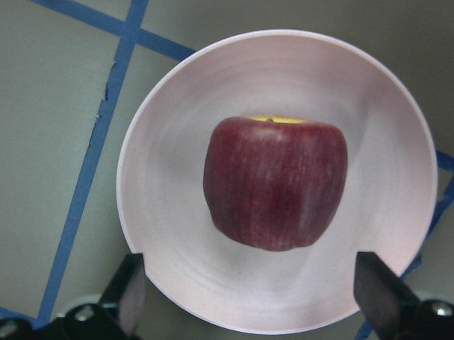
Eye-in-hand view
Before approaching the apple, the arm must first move 1 cm to the right and 4 cm up.
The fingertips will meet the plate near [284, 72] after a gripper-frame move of 2 cm to the right, 9 cm up and 7 cm forward.
